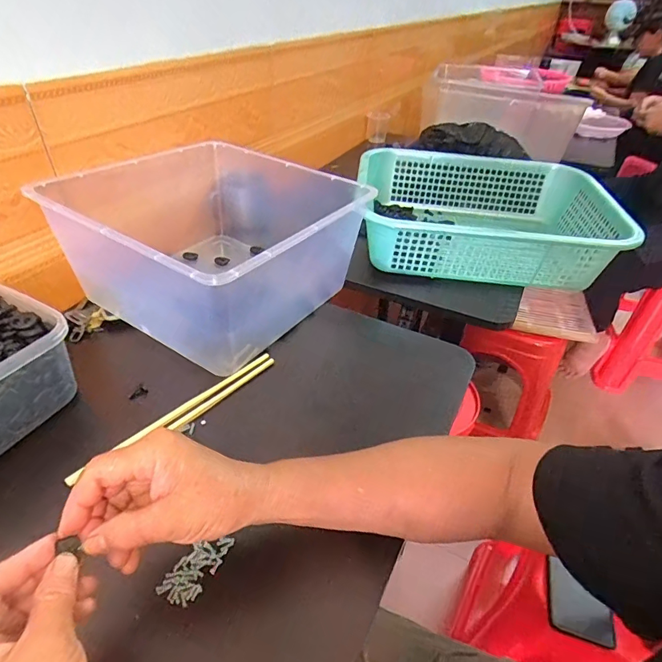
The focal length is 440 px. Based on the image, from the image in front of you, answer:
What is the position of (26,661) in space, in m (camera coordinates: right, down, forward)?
(-0.140, 0.153, 0.203)

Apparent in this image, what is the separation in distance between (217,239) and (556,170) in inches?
23.31

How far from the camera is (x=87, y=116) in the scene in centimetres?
53.0

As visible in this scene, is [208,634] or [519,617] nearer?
[208,634]

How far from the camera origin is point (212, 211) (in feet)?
2.411

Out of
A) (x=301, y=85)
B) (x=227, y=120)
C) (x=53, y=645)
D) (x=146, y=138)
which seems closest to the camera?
(x=53, y=645)

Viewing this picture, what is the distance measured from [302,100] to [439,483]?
1.073 meters

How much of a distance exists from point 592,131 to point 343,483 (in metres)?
1.378

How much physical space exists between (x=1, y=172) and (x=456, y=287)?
0.574 metres

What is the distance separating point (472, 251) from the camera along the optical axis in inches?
23.71

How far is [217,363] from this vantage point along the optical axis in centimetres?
47.2

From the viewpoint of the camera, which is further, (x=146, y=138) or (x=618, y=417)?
(x=618, y=417)

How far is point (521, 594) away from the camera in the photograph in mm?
644

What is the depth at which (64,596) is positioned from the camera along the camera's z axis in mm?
240

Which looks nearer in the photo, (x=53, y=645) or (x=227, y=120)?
(x=53, y=645)

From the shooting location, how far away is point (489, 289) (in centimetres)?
64.1

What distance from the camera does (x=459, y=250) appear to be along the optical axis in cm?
60.4

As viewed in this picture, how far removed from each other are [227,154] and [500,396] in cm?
116.7

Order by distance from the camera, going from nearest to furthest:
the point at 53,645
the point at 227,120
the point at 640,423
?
the point at 53,645 < the point at 227,120 < the point at 640,423

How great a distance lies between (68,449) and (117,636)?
19.4 centimetres

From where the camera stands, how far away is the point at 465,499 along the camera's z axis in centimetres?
32.9

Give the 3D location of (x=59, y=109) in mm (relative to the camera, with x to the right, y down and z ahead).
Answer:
(-307, -250, 498)

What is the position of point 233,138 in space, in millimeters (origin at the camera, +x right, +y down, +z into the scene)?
(-175, -344, 786)
